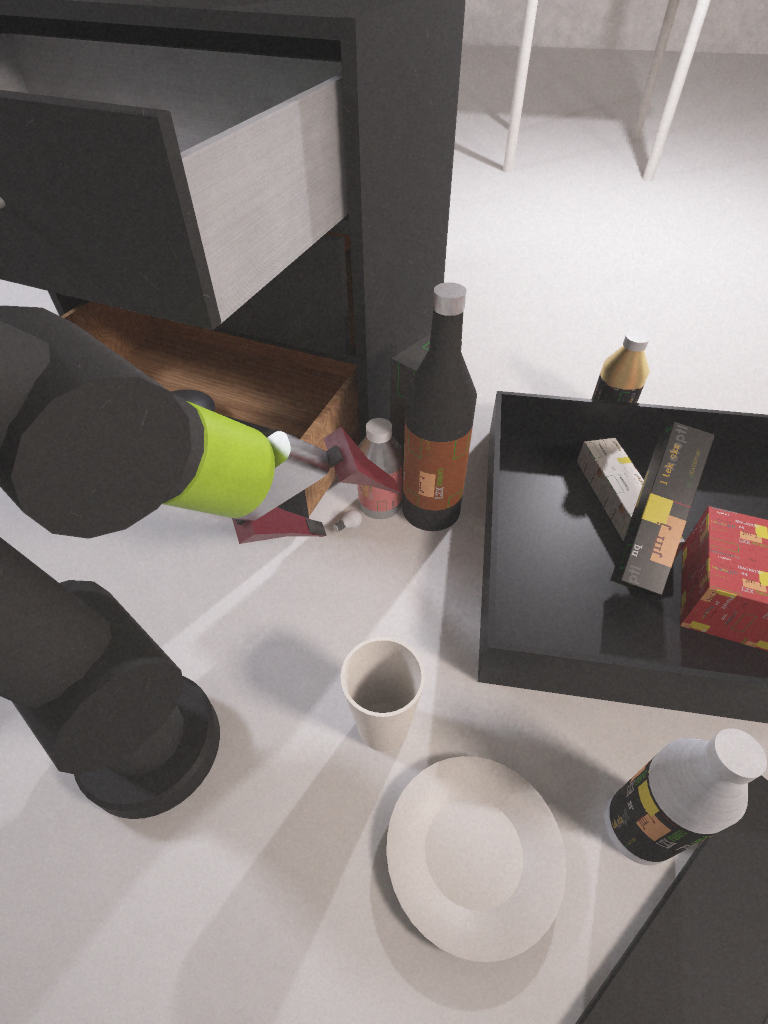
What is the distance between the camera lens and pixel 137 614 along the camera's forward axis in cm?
63.6

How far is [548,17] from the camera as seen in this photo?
2.665 metres

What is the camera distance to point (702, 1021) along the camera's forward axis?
0.399 m

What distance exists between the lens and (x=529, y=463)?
792 millimetres

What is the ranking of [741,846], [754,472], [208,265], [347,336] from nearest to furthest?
[208,265]
[741,846]
[347,336]
[754,472]

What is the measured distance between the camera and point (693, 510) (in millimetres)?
732

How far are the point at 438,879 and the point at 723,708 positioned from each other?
0.315m

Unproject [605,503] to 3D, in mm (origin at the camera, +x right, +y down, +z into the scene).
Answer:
(288, -11, 729)

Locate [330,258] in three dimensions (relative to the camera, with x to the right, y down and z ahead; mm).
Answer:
(-56, -266, 588)

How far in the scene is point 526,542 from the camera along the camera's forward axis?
0.698 metres

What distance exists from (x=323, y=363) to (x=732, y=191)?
1.312m

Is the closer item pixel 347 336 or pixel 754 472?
pixel 347 336

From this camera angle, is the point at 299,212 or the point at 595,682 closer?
the point at 299,212

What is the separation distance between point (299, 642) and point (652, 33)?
340.8 cm

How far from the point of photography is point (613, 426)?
793 millimetres

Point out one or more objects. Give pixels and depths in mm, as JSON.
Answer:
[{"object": "box", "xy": [662, 509], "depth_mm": 610}]

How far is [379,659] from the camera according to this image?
509 mm

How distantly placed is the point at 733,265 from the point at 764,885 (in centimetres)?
119.6
